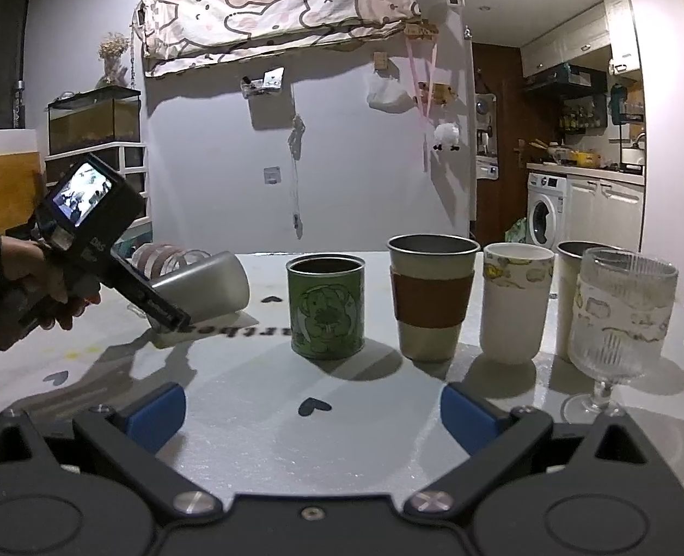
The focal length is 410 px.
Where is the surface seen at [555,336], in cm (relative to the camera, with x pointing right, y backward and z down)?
(22.6, -38.2, 6.0)

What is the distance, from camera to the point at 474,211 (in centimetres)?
132.1

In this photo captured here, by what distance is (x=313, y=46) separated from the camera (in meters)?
1.131

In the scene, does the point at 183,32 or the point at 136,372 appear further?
the point at 183,32

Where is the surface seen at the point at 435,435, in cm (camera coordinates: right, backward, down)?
(6.4, -25.3, 10.5)

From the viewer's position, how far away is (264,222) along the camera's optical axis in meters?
1.335

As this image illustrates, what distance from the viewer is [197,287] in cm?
41.7

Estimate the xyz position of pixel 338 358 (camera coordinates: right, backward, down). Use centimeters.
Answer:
(-0.3, -36.3, 7.2)

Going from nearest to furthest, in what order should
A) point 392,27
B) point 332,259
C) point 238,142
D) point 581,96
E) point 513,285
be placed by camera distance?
point 513,285 → point 332,259 → point 392,27 → point 238,142 → point 581,96

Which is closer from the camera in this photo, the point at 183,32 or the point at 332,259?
the point at 332,259

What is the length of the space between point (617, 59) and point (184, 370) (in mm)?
2393

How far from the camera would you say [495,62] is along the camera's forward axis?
2.921 metres

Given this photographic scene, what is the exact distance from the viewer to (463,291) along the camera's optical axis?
1.080ft

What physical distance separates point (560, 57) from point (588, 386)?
9.558 ft

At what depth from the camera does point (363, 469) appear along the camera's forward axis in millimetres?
225

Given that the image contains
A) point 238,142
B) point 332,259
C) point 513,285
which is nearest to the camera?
point 513,285

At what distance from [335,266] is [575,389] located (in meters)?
0.250

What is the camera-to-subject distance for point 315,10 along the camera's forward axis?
1088 millimetres

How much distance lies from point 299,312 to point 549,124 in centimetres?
350.3

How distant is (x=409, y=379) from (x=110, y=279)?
25.5 centimetres

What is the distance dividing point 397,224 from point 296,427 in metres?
1.106

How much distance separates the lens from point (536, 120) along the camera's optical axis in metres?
3.013

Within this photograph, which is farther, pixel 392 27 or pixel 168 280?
pixel 392 27
